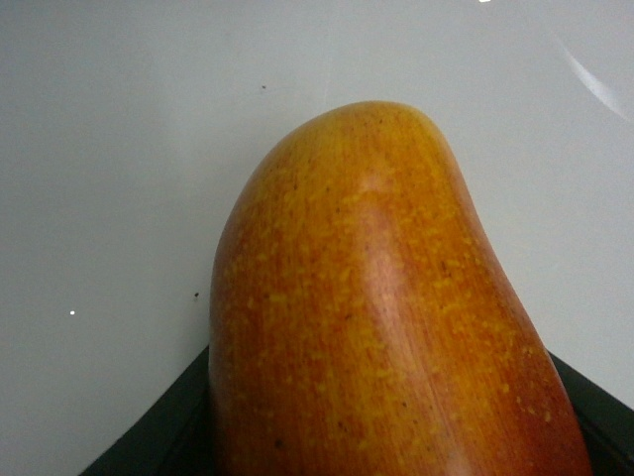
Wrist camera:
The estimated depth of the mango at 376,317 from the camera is 0.056 m.
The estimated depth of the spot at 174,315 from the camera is 0.104 m.
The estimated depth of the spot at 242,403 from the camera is 0.060 m.
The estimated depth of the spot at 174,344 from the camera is 0.102 m.
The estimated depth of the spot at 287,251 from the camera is 0.061 m.
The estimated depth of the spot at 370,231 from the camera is 0.060 m.
